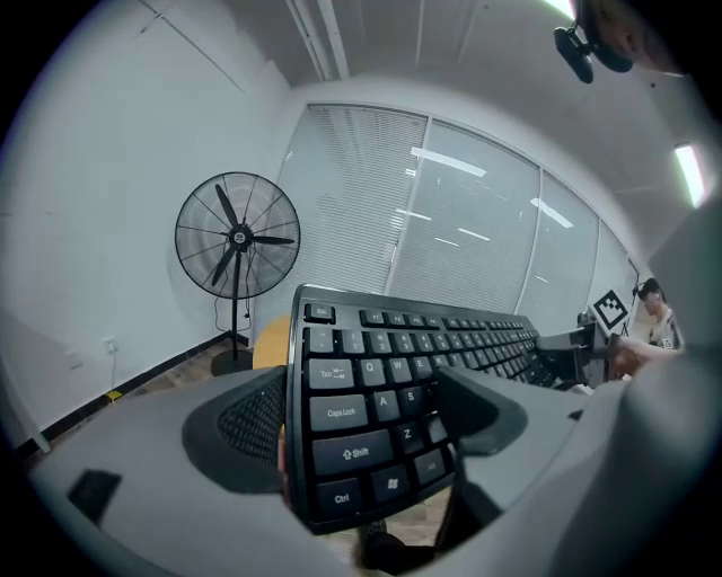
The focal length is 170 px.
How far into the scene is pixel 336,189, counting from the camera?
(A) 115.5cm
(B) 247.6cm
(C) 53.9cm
A
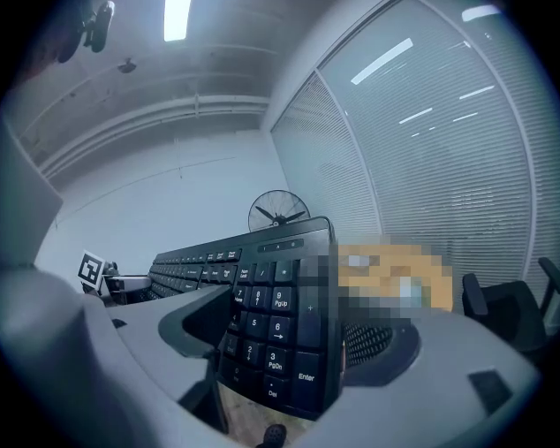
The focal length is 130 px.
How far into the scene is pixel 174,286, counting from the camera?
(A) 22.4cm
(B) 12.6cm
B
